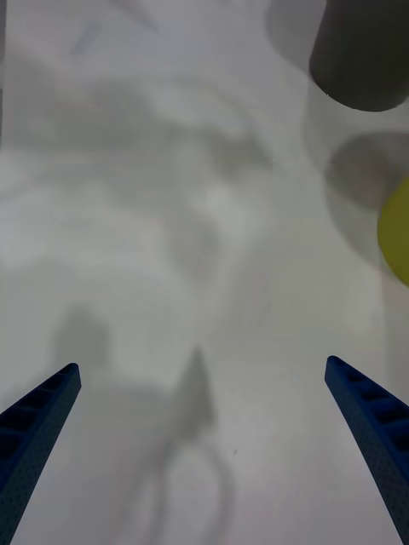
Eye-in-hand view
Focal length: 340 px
From where the picture was taken, the point at 66,471 is about 27.0 centimeters away.
From where the picture was taken, the point at 296,205 is about 40.7 centimeters away.
From where the picture was taken, the point at 190,497 is about 27.7 centimeters away.
From where the picture was taken, the point at 47,304 is about 32.1 centimeters away.
